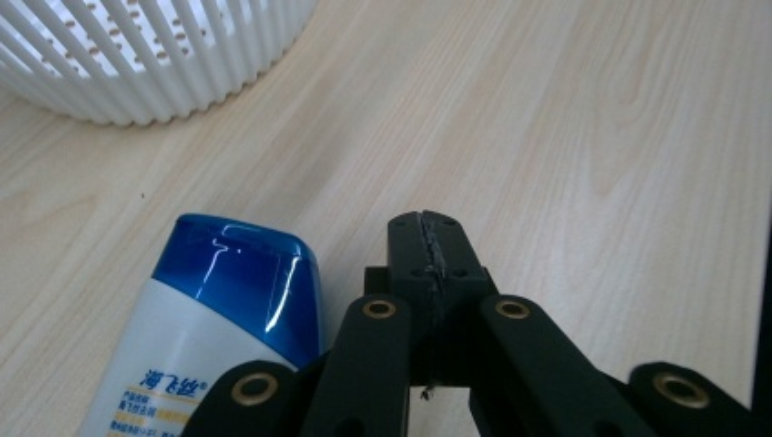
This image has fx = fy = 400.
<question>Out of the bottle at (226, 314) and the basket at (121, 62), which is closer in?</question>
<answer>Going with the bottle.</answer>
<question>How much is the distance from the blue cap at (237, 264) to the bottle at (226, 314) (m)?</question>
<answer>Roughly 0.013 m in a straight line.</answer>
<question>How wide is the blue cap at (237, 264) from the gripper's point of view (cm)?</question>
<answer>The blue cap at (237, 264): about 2.6 cm.</answer>
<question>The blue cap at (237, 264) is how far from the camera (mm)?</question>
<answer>That's 101 mm.</answer>
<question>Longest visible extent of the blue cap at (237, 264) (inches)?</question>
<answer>Roughly 1.8 in.</answer>
